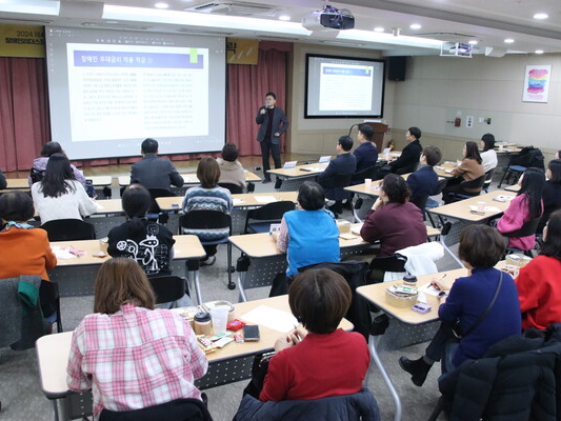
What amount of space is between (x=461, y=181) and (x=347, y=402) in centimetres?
573

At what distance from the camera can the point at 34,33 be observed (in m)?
8.29

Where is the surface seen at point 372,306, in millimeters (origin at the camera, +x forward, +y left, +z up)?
(3273, -579, -609)

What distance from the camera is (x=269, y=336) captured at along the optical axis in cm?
245

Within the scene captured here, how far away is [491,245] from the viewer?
7.97ft

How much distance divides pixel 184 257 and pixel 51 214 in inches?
56.4

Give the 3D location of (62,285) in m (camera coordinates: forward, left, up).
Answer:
(3.69, 1.54, -0.53)

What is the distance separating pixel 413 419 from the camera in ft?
9.68

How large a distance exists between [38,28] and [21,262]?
21.6 feet

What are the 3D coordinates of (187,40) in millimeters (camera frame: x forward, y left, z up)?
(9355, 1663, 3053)

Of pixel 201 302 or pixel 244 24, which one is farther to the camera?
pixel 244 24

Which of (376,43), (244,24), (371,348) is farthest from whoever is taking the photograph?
(376,43)

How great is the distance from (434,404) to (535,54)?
30.7 ft

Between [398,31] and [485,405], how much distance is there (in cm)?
682

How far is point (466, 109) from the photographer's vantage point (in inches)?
460

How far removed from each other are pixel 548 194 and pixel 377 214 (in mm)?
2256

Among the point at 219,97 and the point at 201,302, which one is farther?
the point at 219,97

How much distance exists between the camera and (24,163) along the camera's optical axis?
29.4 feet

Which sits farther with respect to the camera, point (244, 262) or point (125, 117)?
point (125, 117)

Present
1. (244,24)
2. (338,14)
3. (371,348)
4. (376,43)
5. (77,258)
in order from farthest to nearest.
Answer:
(376,43)
(244,24)
(338,14)
(77,258)
(371,348)

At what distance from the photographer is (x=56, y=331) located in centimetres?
380

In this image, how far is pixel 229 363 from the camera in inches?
102

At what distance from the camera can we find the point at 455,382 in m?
2.25
